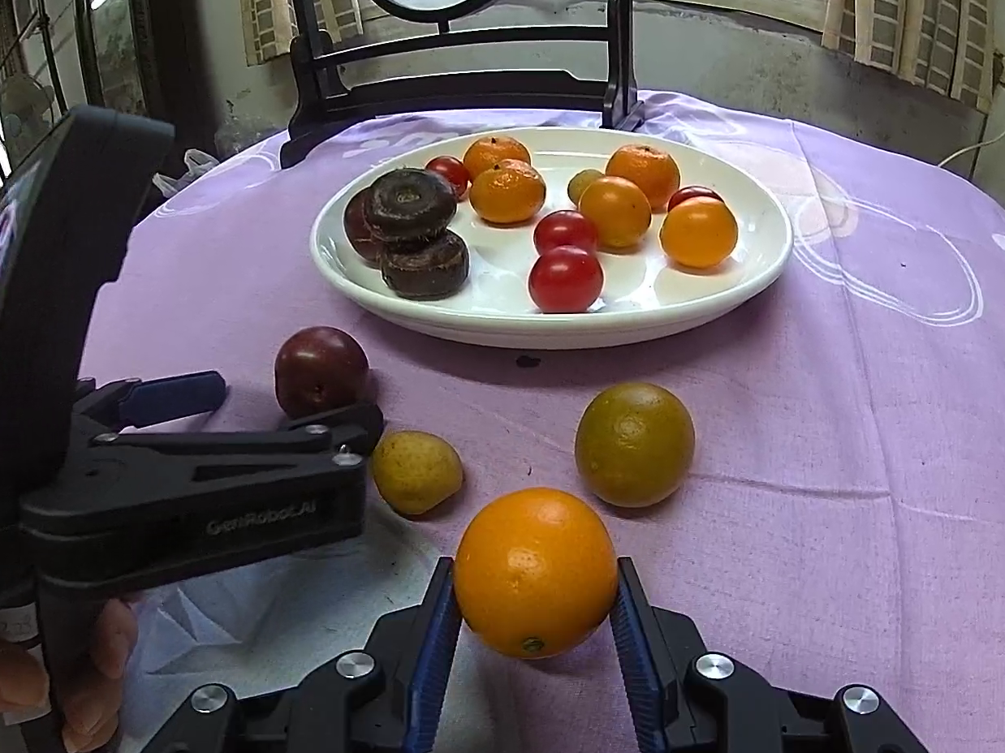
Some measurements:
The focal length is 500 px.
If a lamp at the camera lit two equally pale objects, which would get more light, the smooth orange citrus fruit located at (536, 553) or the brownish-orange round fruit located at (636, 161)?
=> the smooth orange citrus fruit
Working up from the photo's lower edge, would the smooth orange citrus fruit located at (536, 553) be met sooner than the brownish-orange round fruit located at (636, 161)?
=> yes
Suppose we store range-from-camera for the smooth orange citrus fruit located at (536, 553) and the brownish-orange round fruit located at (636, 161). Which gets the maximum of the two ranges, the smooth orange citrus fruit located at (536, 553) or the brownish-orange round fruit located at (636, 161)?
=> the brownish-orange round fruit
